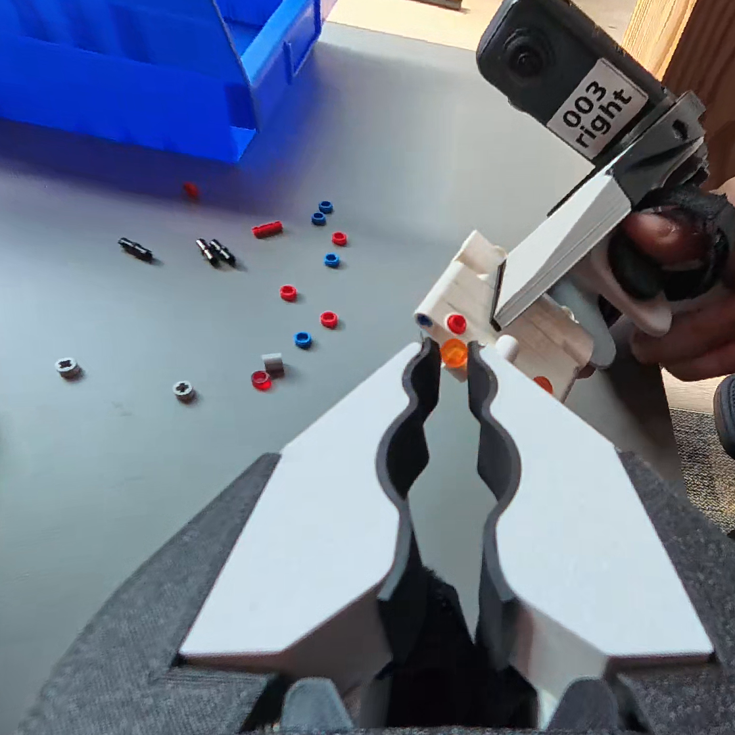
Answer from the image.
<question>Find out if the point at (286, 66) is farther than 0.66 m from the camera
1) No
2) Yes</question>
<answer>1</answer>
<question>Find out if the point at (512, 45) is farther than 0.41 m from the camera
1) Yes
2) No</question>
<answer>2</answer>
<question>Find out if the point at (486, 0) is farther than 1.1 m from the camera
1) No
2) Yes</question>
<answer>2</answer>
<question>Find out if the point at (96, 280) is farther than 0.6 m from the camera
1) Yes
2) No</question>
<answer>2</answer>
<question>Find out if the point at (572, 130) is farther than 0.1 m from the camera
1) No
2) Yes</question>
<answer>2</answer>
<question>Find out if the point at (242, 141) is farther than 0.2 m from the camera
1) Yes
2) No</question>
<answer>1</answer>
